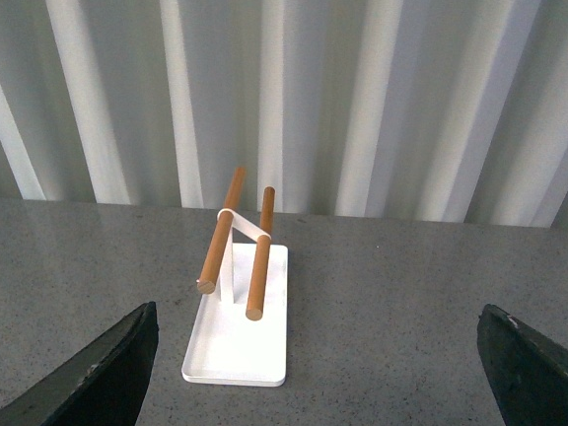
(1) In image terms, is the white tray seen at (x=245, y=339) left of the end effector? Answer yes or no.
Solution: Yes
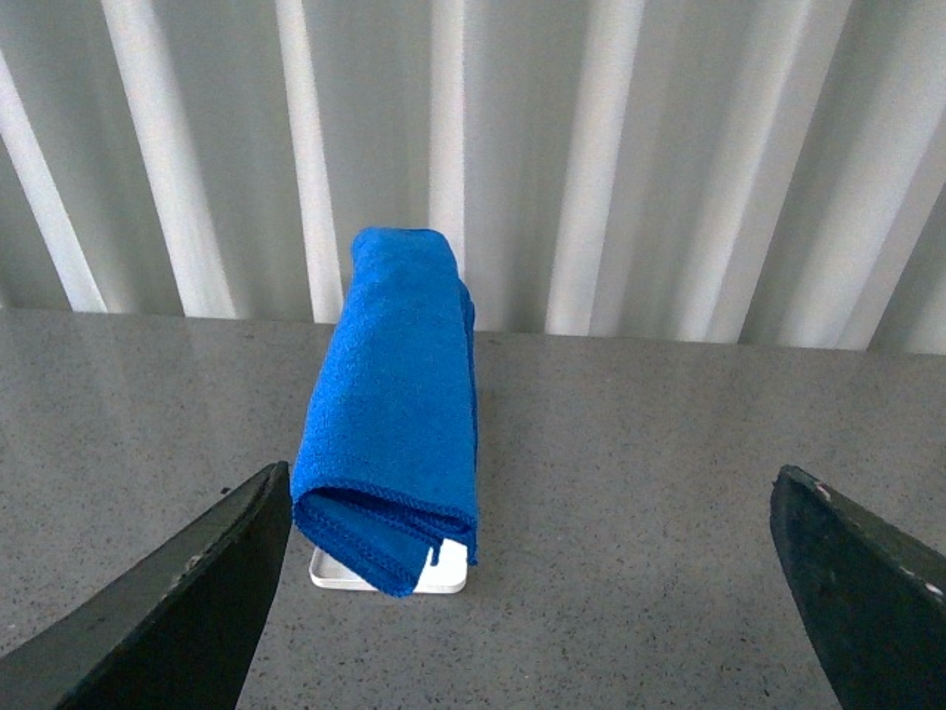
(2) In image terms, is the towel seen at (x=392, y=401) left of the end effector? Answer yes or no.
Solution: Yes
